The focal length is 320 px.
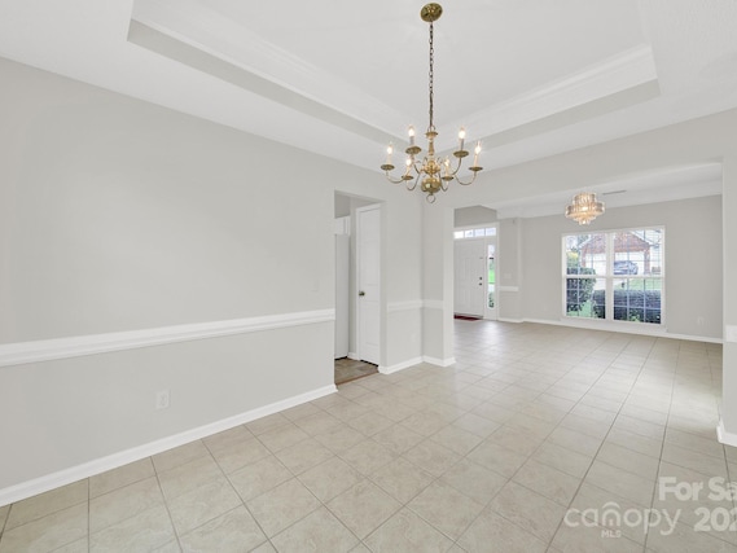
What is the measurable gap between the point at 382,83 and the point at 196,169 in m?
1.72

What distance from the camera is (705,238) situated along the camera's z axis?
5.64 meters

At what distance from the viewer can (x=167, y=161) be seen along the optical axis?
2541mm

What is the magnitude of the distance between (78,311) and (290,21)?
7.80 feet

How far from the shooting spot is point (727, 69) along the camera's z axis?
197 cm

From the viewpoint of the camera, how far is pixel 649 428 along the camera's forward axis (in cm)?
273

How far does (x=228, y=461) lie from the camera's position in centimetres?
237

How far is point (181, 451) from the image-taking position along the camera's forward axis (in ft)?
8.24

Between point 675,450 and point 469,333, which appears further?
point 469,333

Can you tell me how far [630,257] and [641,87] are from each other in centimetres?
566

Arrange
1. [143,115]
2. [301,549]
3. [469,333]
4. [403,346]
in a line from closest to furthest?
[301,549]
[143,115]
[403,346]
[469,333]

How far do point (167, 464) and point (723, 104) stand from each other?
4.95 meters

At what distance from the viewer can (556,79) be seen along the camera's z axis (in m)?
2.61

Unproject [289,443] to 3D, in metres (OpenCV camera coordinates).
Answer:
(-0.64, 1.36, 2.61)

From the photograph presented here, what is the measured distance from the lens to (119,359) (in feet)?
7.72

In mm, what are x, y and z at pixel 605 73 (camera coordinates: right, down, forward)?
(1872, -1602, 2444)

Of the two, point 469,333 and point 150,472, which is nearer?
point 150,472

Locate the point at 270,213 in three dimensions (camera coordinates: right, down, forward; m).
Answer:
(-0.94, -0.61, 3.10)

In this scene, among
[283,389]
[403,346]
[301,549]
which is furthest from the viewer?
[403,346]

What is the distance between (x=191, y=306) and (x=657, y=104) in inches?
157

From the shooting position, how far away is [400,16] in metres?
1.99

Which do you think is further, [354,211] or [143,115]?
[354,211]

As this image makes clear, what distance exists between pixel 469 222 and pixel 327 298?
20.8 feet
